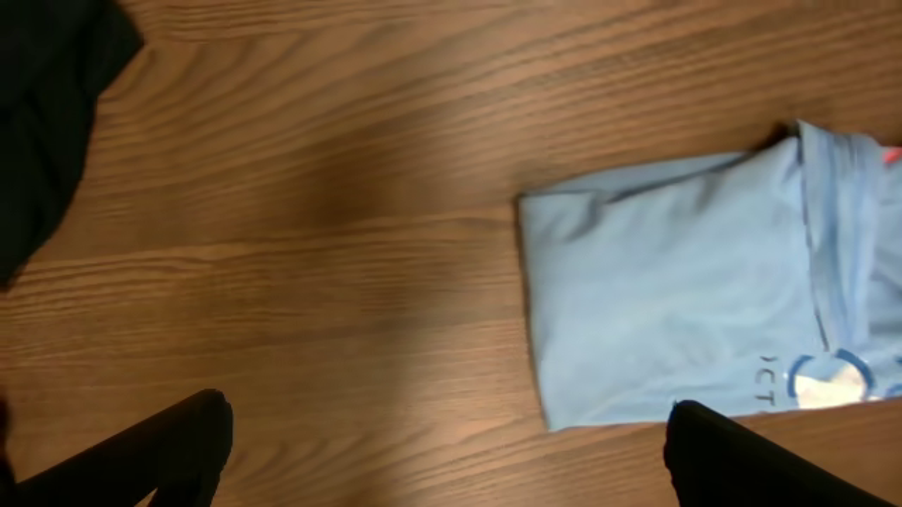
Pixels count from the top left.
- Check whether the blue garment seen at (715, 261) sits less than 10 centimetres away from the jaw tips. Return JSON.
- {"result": false}
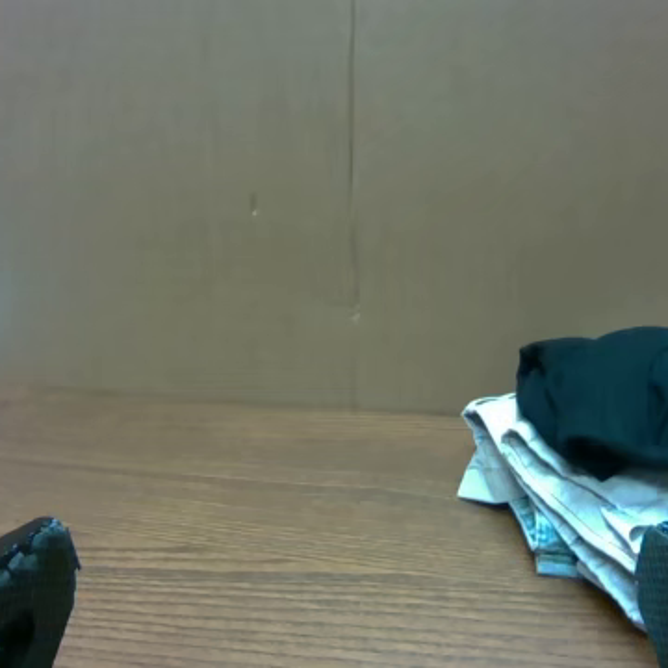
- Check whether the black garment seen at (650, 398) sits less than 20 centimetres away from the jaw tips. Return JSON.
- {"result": false}
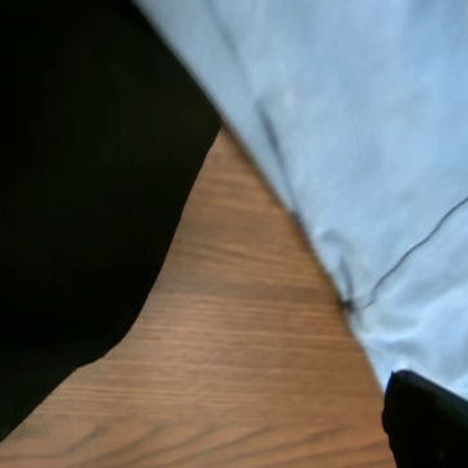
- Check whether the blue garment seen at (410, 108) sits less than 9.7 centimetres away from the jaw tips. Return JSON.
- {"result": false}
